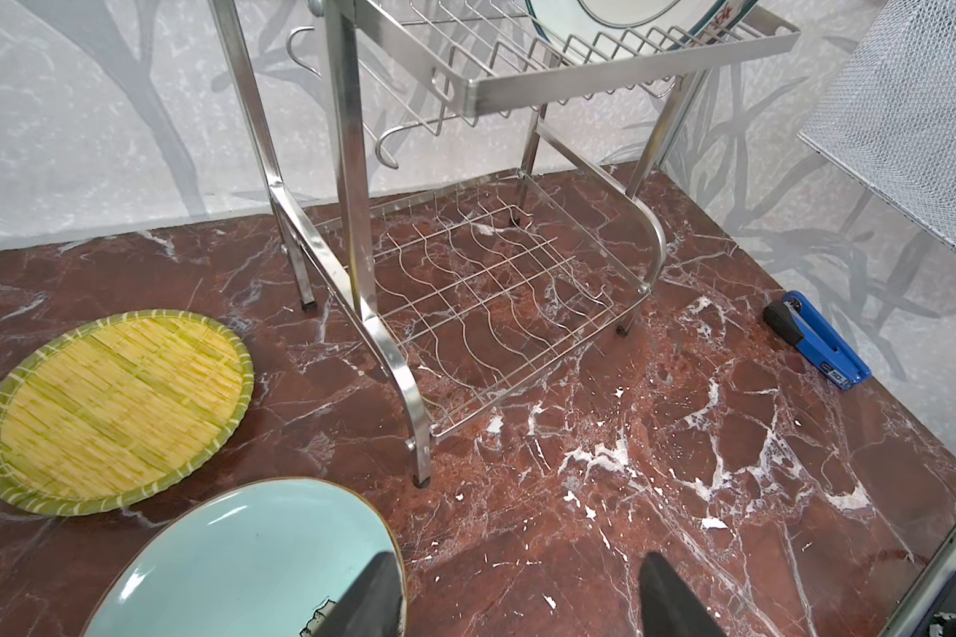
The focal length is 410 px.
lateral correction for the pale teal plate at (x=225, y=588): left
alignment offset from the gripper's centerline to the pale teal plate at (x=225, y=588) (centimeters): 21.6 to the left and 19.7 down
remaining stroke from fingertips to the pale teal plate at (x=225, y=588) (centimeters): 13.6
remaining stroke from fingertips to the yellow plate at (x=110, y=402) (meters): 0.238
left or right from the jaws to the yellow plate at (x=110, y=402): left
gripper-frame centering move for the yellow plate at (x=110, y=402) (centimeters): 35.2 to the left and 11.4 down
